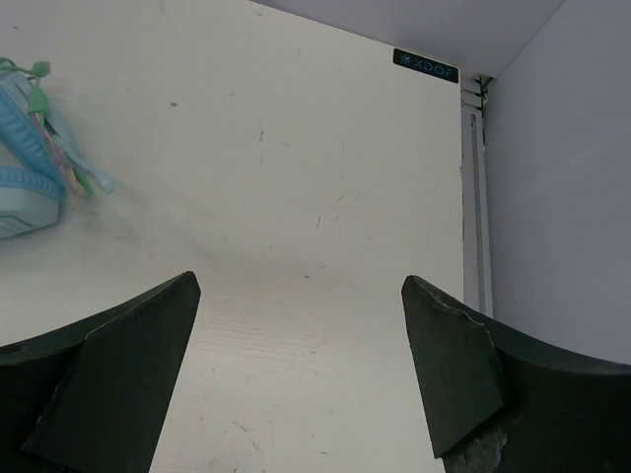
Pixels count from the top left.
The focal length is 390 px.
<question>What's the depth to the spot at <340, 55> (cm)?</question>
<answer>about 55.8 cm</answer>
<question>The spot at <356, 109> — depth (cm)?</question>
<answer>about 52.8 cm</answer>
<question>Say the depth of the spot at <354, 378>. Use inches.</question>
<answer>about 15.5 in</answer>
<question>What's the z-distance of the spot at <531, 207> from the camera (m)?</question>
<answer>about 0.478 m</answer>
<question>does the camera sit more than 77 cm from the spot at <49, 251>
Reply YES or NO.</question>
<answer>NO</answer>
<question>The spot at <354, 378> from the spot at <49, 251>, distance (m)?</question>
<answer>about 0.329 m</answer>
